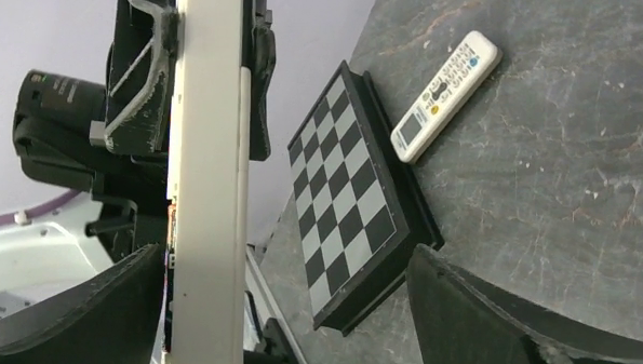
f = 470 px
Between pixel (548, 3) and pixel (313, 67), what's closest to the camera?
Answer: pixel (548, 3)
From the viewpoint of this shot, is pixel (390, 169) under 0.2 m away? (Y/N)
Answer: N.
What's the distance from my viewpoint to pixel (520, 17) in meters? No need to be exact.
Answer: 0.42
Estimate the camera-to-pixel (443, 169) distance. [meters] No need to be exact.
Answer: 0.44
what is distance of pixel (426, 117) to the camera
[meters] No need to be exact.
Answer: 0.45
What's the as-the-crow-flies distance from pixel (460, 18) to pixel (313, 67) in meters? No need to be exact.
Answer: 0.32
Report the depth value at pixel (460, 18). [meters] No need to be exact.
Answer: 0.50
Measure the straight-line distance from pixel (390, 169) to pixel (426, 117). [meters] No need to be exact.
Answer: 0.06
